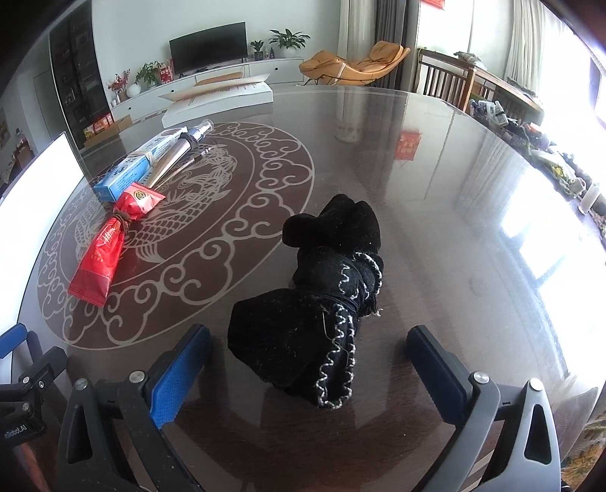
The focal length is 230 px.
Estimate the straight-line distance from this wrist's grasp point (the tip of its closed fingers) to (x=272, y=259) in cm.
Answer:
4.6

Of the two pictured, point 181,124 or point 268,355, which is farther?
point 181,124

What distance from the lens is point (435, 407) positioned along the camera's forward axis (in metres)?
0.089

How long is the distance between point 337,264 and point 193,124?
369mm

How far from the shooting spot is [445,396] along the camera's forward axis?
0.066m

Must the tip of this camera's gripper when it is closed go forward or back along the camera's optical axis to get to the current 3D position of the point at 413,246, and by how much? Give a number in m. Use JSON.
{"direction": "forward", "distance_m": 0.022}

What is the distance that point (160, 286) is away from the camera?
0.433ft

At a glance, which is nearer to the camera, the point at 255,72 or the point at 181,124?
the point at 181,124

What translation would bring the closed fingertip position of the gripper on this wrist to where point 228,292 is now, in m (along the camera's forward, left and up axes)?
(0.002, 0.047, 0.018)

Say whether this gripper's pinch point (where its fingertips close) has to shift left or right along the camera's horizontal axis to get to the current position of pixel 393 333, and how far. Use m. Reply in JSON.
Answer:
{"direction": "right", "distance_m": 0.046}

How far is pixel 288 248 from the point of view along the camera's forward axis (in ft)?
0.491

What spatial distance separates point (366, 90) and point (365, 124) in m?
0.255

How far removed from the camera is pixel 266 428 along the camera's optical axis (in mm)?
88

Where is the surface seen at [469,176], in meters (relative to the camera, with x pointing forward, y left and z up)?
(0.216, -0.194, 0.101)

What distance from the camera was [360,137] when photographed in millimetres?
251

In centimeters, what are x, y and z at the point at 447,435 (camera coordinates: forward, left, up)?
(7.9, -7.3, -9.1)

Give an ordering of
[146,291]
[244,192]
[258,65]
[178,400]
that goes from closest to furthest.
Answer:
1. [178,400]
2. [146,291]
3. [244,192]
4. [258,65]

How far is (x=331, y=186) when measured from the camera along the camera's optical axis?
0.189 metres

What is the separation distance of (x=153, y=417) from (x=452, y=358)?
0.112 metres

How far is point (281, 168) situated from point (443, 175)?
0.172 meters

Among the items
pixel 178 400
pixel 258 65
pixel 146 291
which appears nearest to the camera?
pixel 178 400

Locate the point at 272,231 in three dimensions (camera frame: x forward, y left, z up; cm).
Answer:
(15.8, 2.3, 1.9)

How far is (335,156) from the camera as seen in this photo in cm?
22.0

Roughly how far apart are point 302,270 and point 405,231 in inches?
3.87

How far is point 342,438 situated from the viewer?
0.085 meters

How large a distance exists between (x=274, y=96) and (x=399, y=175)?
0.336 metres

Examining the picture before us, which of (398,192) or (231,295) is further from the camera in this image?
(398,192)
